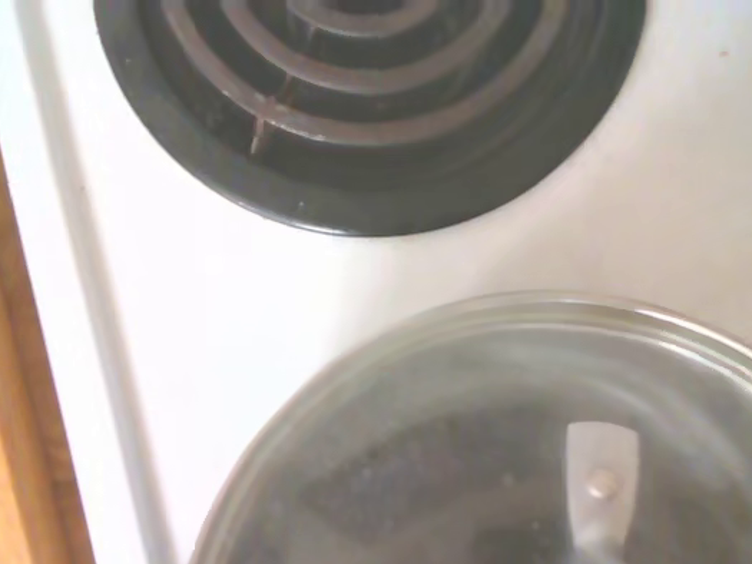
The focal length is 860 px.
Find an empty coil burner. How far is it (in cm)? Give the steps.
Location: (371, 100)
Opposite edges: (141, 118), (602, 118)
Size in pixels = 602 - 141 = 461 px
True size ≈ 15.5 cm
Depth = focal length × true size / size in pixels = 860 × 15.5 / 461 = 28.9 cm
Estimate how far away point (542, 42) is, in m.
0.285
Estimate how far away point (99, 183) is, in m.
0.291
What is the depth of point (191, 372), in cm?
28.6
